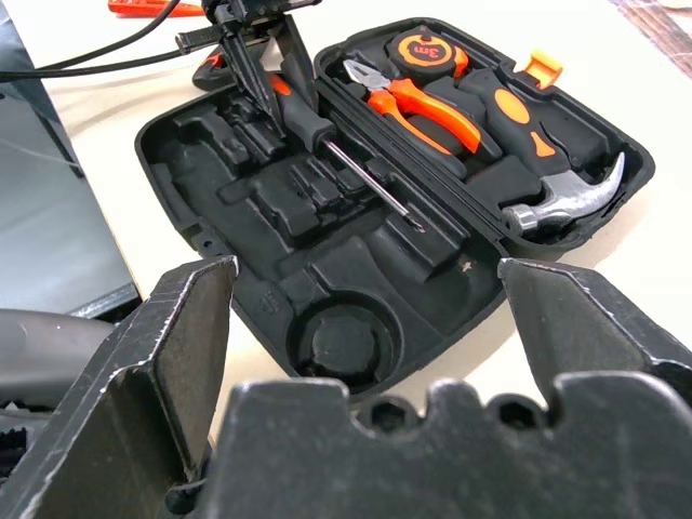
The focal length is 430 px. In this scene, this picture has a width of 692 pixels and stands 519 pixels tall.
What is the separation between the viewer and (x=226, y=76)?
1.140 ft

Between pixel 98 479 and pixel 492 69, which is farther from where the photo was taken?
pixel 492 69

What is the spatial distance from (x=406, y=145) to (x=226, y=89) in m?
0.138

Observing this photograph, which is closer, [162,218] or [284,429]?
[284,429]

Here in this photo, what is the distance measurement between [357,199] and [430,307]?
0.278 ft

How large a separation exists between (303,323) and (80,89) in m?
0.295

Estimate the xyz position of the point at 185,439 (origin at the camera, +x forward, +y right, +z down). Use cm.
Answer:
(6.5, -2.4, 2.8)

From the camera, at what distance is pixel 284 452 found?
0.041m

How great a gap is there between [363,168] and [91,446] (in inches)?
10.00

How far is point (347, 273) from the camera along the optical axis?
237 millimetres

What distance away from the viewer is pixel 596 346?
67mm

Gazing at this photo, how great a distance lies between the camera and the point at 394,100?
31.1cm

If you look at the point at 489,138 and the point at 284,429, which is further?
the point at 489,138

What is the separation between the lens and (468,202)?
259 mm

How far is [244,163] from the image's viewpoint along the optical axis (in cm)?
28.9

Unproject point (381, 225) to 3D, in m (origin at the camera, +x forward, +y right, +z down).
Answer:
(0.263, 0.024, -0.018)

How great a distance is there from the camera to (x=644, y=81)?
0.366 meters
